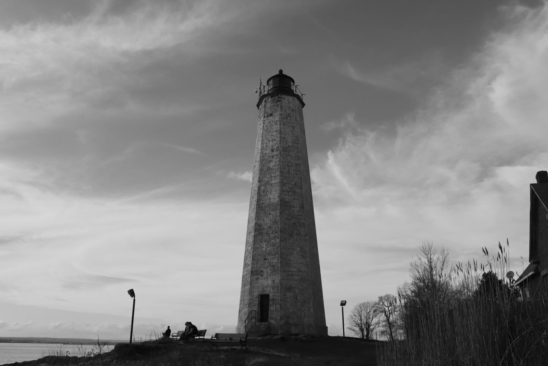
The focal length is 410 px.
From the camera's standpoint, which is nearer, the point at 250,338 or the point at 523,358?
the point at 523,358

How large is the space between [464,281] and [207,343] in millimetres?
12126

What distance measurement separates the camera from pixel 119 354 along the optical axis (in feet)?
44.3

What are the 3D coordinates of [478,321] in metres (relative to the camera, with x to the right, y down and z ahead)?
(3.42, 2.32, 6.73)

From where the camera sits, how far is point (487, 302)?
23.0 feet

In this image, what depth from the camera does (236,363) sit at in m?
11.2

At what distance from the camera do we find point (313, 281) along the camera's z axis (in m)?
21.4

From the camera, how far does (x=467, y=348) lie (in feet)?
21.8

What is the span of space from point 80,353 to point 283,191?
11924 millimetres

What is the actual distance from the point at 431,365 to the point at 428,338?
567 millimetres

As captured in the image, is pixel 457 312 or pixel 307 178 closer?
pixel 457 312

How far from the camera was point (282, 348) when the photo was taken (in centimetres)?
1569

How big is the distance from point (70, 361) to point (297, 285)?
35.0ft

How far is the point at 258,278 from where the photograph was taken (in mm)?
20775

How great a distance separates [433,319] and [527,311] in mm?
1516

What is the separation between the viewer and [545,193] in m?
19.7

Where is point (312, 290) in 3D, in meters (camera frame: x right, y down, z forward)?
(2.01, 5.55, 20.97)

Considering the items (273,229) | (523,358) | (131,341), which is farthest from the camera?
(273,229)

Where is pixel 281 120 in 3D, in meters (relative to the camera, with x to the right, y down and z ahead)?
(0.45, -3.58, 23.66)

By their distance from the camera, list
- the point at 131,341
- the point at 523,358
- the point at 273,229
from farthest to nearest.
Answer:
the point at 273,229
the point at 131,341
the point at 523,358

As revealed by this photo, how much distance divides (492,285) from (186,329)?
14.3 metres

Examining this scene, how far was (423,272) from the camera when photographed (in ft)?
110
